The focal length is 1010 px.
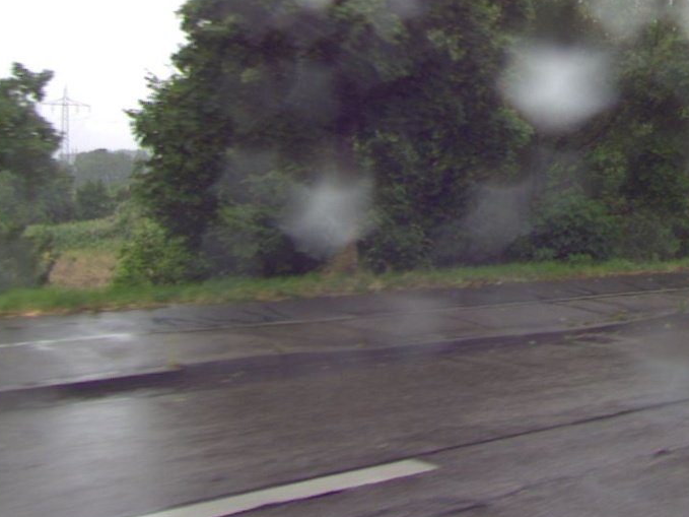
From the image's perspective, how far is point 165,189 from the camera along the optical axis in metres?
19.1

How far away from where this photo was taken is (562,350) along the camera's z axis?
998 centimetres

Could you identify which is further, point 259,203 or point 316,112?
point 259,203

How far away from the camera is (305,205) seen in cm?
1790

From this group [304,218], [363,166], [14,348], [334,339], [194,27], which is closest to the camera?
[14,348]

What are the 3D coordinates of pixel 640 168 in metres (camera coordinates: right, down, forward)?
(6.10, -1.77, 20.33)

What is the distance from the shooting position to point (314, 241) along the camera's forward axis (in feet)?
62.0

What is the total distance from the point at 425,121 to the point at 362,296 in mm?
2956

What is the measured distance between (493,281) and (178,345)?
22.3 ft

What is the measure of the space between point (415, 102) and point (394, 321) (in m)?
4.27

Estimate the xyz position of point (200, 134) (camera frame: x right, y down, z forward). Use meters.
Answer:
(-1.99, -1.67, 14.07)

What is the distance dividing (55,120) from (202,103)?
2193 millimetres

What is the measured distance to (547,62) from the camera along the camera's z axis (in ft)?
56.0

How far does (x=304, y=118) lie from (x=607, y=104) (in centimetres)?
784

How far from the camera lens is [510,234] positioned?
69.3ft

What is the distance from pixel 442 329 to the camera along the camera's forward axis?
1067 centimetres

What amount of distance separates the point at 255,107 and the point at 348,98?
1.43 meters

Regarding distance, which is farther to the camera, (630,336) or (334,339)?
(630,336)

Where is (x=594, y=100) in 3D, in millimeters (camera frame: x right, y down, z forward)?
(5888, -3577, 23317)

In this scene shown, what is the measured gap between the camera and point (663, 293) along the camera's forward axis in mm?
14311

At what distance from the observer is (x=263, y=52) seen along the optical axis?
15202 millimetres

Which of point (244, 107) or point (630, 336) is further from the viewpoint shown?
point (244, 107)

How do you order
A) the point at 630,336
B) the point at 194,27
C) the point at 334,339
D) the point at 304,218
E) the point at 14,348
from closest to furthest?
1. the point at 14,348
2. the point at 334,339
3. the point at 630,336
4. the point at 194,27
5. the point at 304,218
